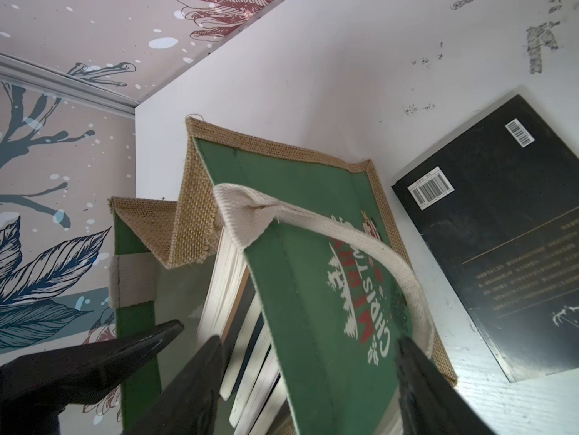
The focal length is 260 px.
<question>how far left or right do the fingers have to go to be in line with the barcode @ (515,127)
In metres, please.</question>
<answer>0.195 to the right</answer>
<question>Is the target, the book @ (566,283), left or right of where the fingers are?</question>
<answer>right</answer>
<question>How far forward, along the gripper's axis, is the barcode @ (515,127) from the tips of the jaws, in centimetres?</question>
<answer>18.9</answer>
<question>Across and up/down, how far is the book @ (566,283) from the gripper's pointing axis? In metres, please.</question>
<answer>0.220 to the right / 0.070 down</answer>
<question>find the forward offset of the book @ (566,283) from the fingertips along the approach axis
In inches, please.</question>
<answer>4.3</answer>
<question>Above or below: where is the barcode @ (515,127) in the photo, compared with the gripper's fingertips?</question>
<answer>above</answer>
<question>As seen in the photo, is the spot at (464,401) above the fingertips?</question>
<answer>no</answer>
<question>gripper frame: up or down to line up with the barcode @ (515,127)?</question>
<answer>up</answer>
